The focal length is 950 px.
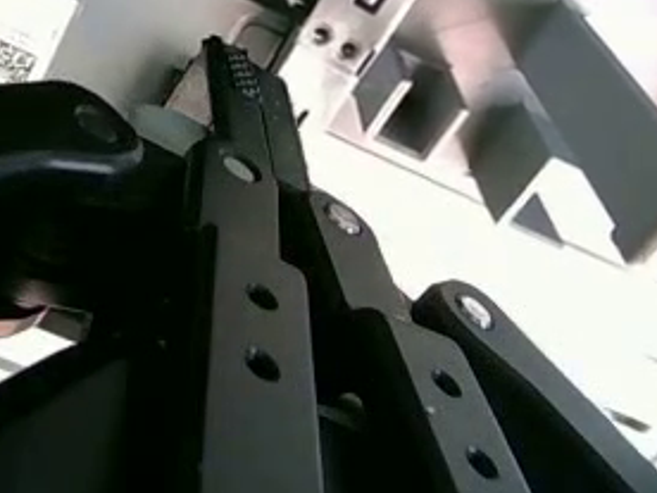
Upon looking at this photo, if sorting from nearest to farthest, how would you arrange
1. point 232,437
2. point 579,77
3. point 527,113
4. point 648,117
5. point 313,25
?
point 232,437 < point 313,25 < point 648,117 < point 579,77 < point 527,113

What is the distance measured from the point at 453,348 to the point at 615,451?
0.02m

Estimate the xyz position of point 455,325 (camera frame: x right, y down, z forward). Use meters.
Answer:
(0.015, 0.009, 0.121)

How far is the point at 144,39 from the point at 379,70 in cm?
17.3

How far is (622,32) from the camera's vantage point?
394 mm

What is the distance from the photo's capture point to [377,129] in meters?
0.36

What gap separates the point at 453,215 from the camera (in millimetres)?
449

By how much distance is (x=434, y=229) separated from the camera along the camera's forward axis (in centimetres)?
45.3

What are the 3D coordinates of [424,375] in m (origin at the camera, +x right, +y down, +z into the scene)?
(0.009, 0.013, 0.101)

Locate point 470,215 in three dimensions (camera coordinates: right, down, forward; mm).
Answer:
(63, -15, 450)

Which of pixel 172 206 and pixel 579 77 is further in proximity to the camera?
pixel 579 77

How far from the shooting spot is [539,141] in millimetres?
393

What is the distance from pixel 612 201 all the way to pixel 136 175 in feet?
0.71

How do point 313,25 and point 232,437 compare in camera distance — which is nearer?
point 232,437

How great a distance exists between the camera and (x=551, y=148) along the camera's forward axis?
0.39 m

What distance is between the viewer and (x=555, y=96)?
36.3 centimetres

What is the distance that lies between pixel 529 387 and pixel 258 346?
4.0cm

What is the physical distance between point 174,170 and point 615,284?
1.286 ft

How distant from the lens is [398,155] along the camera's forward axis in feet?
1.39

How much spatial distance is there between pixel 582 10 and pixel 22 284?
32.6 centimetres

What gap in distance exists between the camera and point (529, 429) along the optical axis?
113mm

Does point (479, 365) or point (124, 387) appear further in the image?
point (479, 365)

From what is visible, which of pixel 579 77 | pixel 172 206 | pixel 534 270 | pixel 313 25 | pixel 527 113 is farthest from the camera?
pixel 534 270
